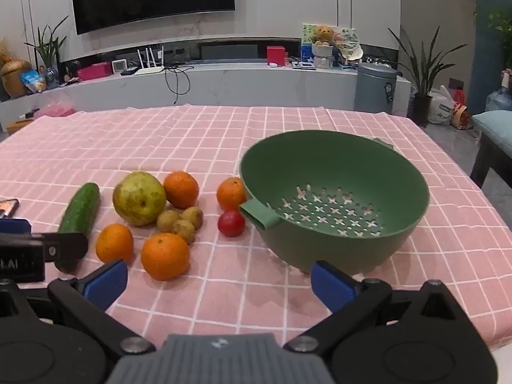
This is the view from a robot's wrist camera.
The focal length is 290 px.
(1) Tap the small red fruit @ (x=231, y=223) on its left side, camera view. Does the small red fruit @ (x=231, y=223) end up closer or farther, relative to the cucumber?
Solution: farther
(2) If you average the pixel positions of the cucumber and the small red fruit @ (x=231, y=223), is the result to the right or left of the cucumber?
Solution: right
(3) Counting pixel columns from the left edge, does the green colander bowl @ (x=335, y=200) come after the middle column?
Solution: yes
